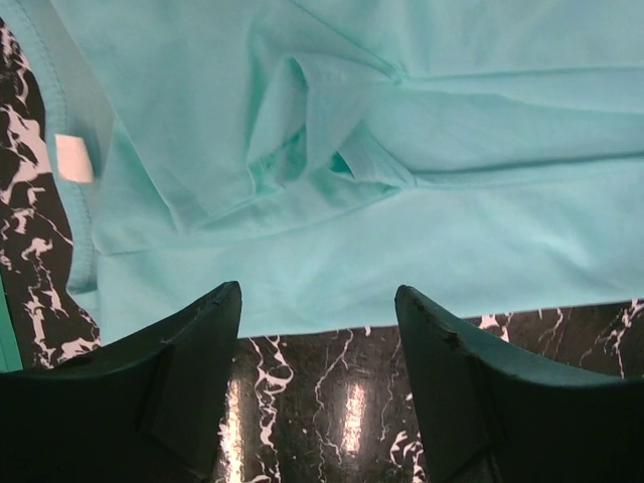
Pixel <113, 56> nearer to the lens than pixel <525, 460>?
no
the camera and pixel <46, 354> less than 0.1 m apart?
no
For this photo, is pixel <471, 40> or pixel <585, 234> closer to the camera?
That would be pixel <471, 40>.
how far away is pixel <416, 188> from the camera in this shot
Pixel <416, 188> sits about 0.238 m away.
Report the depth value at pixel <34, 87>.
Somewhere near 0.213 m.
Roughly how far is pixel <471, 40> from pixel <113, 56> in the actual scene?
I get 0.190 m.
